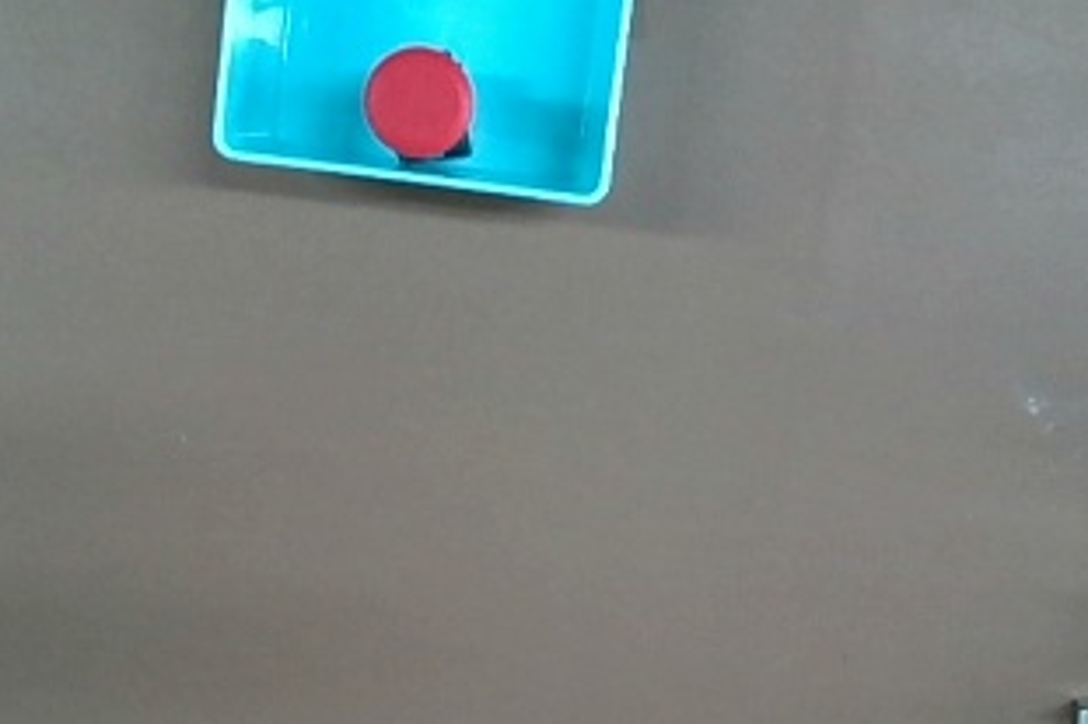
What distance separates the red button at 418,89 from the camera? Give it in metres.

about 0.477 m

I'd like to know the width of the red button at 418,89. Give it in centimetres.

about 3.8 cm

